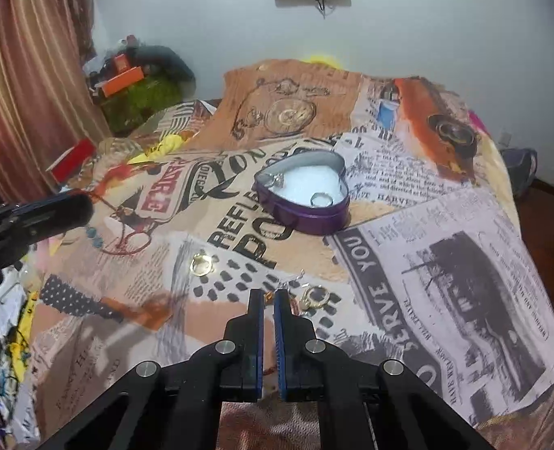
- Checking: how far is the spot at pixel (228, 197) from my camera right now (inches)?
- 10.8 in
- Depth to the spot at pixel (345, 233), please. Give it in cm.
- 23.0 cm
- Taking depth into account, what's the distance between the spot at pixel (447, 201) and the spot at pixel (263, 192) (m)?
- 0.211 m
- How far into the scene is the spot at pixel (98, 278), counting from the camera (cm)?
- 21.8 cm
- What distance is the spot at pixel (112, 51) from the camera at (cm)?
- 108.8 cm
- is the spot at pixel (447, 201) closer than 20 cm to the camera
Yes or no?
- no
